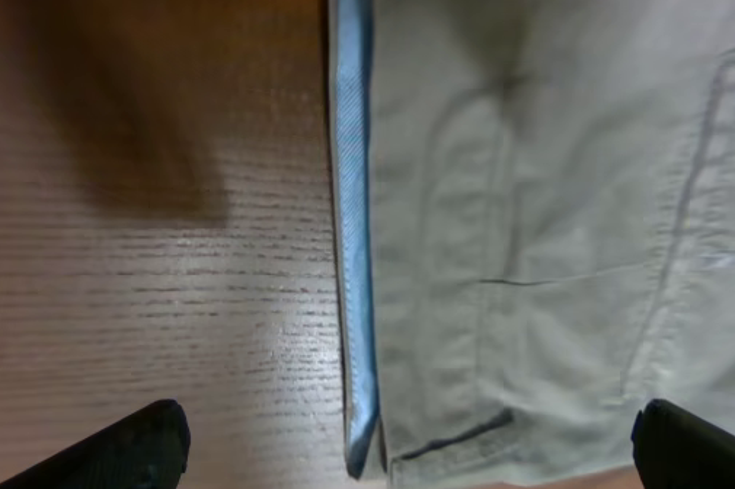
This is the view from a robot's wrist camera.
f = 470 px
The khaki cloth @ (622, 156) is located 11.7 centimetres from the end effector's fingertips.
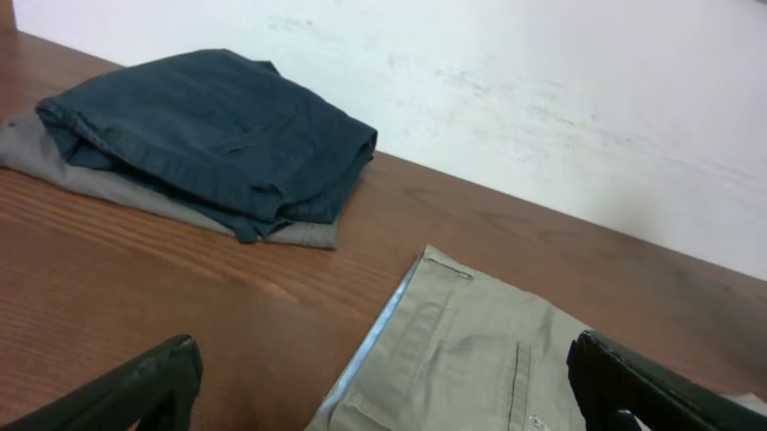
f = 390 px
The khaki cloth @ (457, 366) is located 22.3 centimetres from the end effector's fingertips.
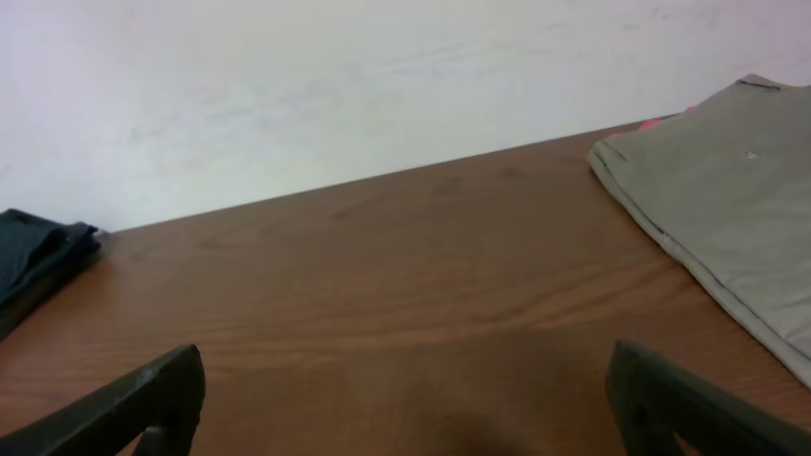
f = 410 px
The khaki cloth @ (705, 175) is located 42.8 centimetres from the end effector's fingertips.
